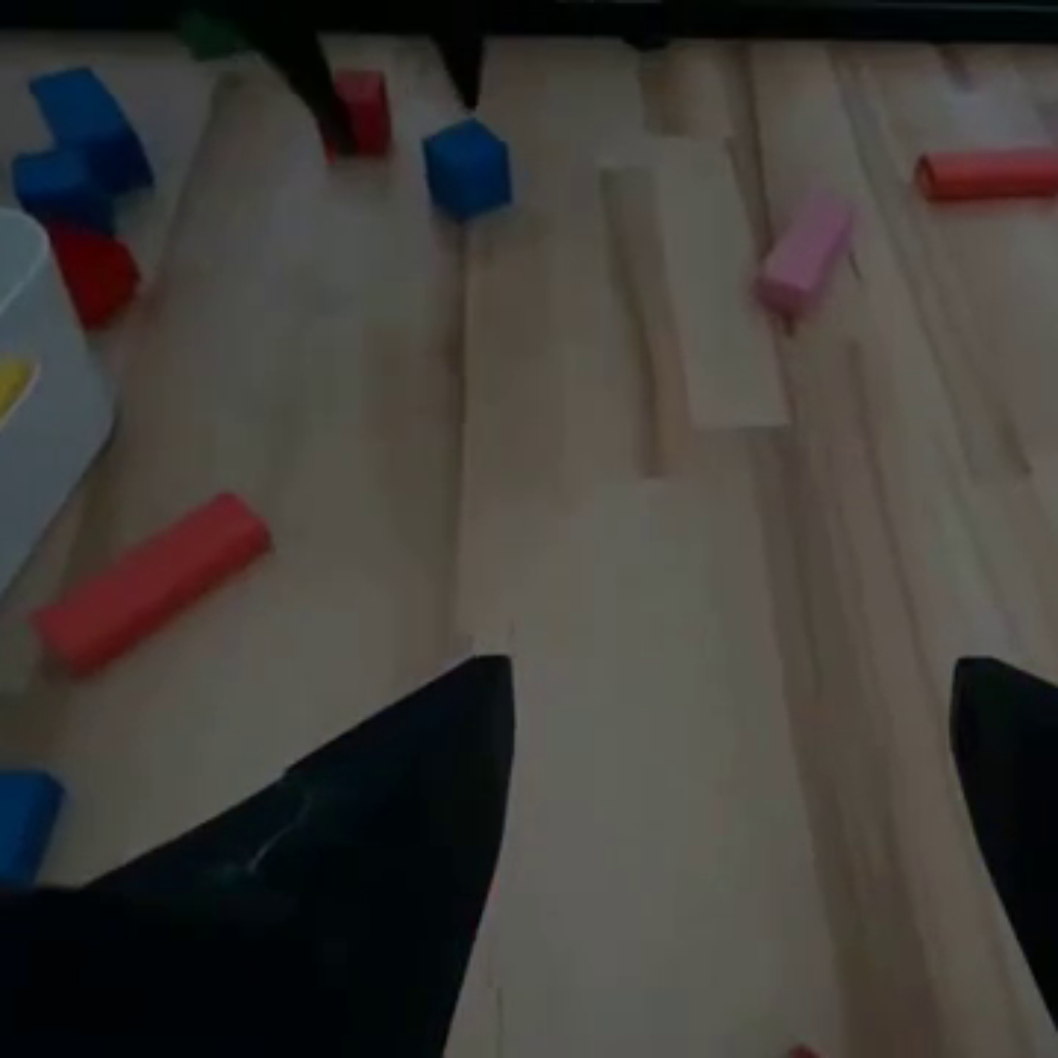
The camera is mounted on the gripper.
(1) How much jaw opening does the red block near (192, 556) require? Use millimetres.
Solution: Approx. 27 millimetres
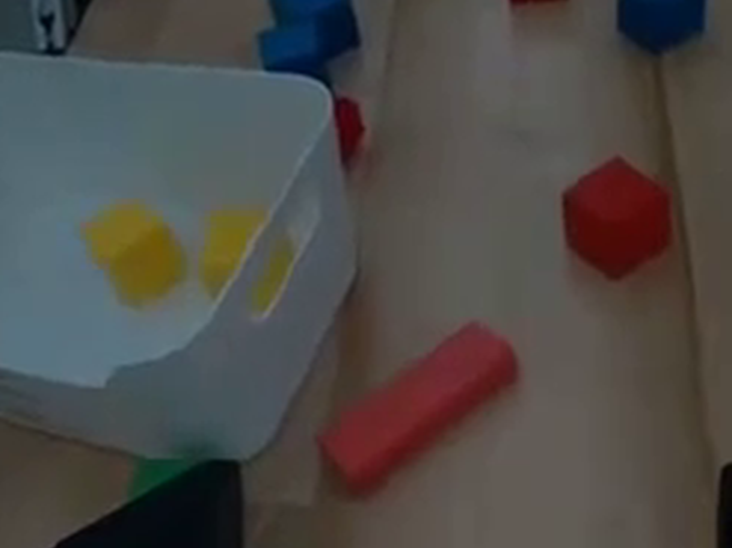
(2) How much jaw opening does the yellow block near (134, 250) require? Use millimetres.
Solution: Approx. 31 millimetres
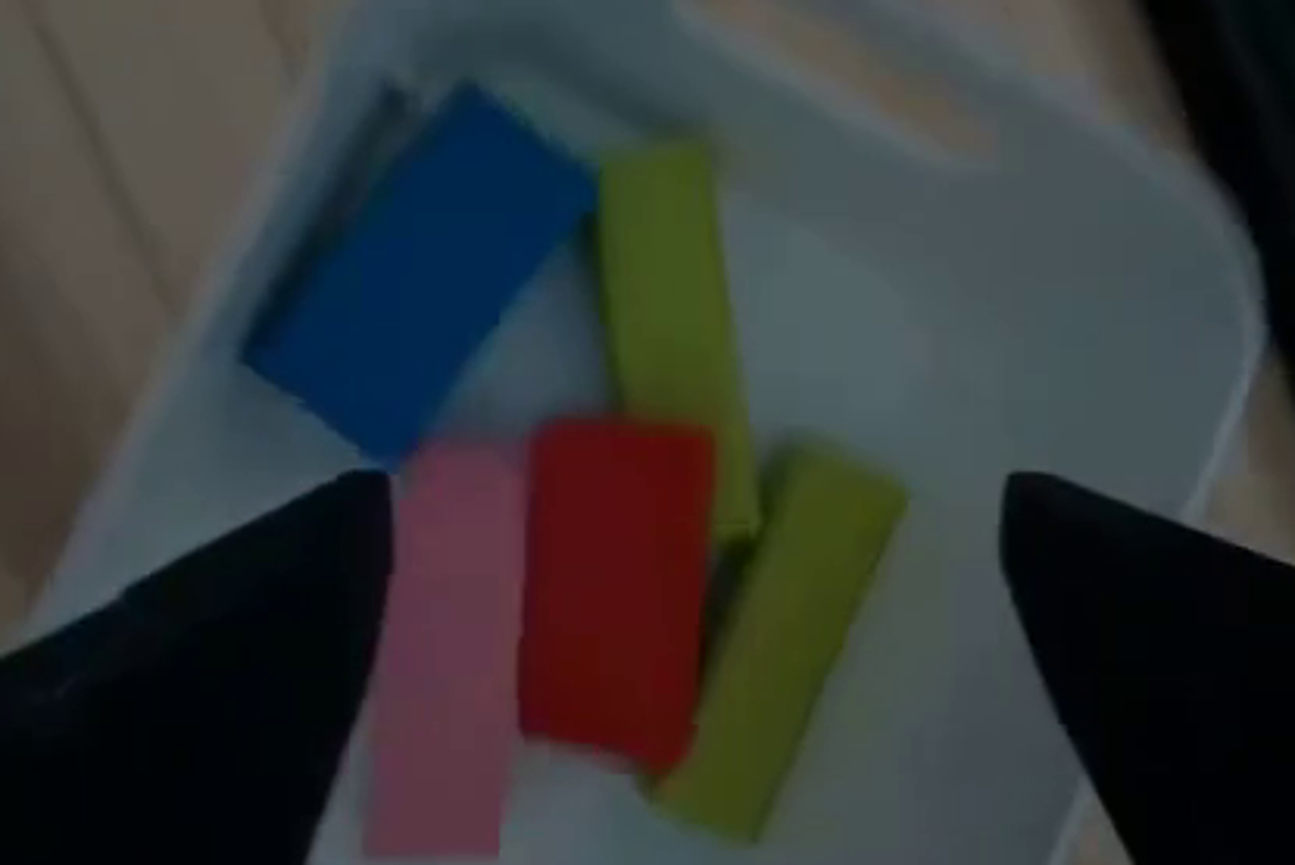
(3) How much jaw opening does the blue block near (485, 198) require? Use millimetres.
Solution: Approx. 29 millimetres
